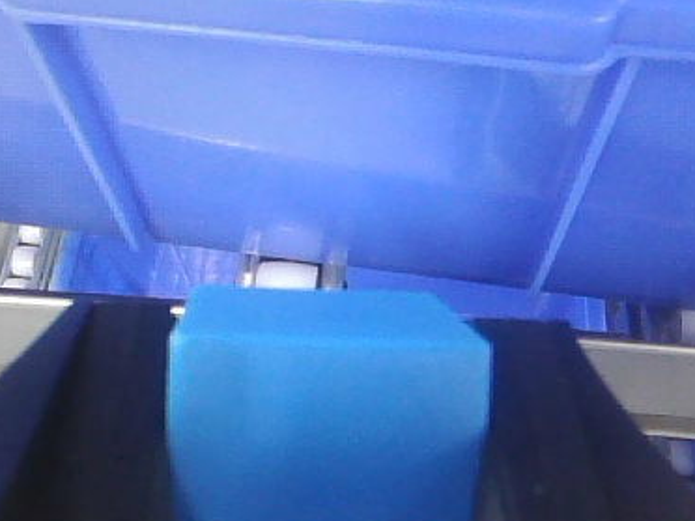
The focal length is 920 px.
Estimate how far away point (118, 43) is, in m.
0.22
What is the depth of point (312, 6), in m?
0.18
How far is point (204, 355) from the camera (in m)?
0.09
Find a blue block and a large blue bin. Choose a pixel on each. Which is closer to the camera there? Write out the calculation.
Blue block: at (327, 411), depth ≈ 9.4 cm
Large blue bin: at (460, 25), depth ≈ 17.5 cm
Comparison: 9.4 < 17.5
Closer: blue block
